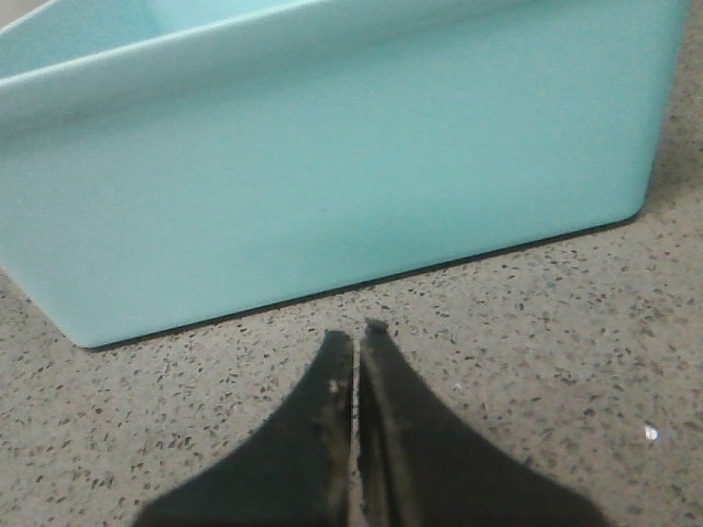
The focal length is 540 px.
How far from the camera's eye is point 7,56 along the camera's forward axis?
208mm

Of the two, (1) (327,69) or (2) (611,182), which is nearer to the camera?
(1) (327,69)

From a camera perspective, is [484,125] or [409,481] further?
[484,125]

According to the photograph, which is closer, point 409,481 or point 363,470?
point 409,481

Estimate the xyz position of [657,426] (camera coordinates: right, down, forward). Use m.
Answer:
(0.077, 0.041, 0.140)

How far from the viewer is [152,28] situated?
38.0 centimetres

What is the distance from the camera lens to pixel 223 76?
5.74 inches

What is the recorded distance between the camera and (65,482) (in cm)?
16.5

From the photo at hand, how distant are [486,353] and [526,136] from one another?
68mm

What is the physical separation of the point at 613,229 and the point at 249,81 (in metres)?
0.139

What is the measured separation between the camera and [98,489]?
0.528ft

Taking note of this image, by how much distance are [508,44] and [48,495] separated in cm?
18.4

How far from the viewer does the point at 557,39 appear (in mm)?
148

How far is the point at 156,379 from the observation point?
19.0 centimetres

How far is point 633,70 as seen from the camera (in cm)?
15.6

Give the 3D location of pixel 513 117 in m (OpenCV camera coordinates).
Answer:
(0.049, -0.044, 0.162)

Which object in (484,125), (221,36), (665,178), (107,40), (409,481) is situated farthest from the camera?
(107,40)

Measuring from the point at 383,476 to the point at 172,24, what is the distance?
0.433 metres

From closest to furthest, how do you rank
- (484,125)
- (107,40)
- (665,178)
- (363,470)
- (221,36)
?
(363,470) < (221,36) < (484,125) < (665,178) < (107,40)

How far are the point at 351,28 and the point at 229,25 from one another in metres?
0.032

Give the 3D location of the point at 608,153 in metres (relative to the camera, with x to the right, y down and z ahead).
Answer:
(0.082, -0.035, 0.174)

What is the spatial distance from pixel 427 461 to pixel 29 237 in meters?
0.156

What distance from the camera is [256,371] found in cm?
18.3
